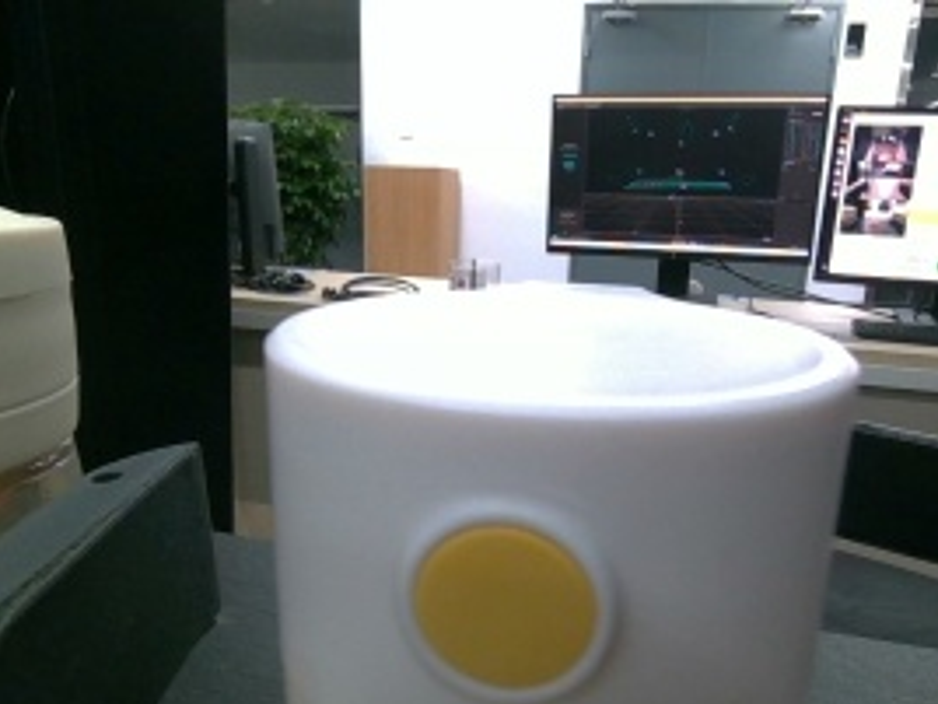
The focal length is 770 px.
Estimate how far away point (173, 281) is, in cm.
135.7
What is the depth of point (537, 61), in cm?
365.0
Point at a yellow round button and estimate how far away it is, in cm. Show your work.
Pixel: (505, 611)
Edge pixels: (414, 607), (596, 607)
Apparent size = 596 − 414 = 182 px
Real size ≈ 1.4 cm
Distance = focal length × real size / apparent size = 770 × 1.4 / 182 = 5.9 cm
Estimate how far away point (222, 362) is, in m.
1.419
